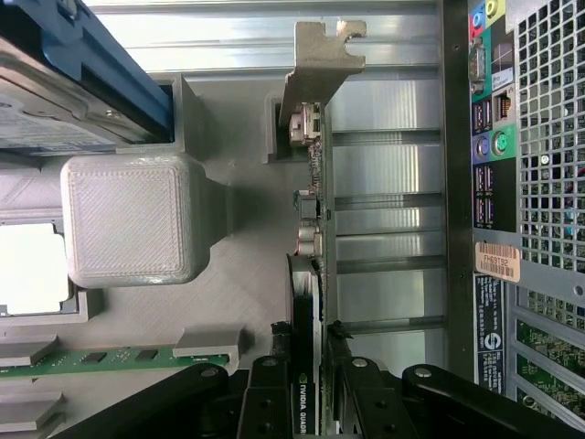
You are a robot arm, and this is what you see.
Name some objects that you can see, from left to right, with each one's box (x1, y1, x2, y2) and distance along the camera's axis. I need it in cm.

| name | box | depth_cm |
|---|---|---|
| green memory module | [0, 346, 229, 380] | 20.1 |
| white plastic box | [61, 154, 212, 288] | 7.5 |

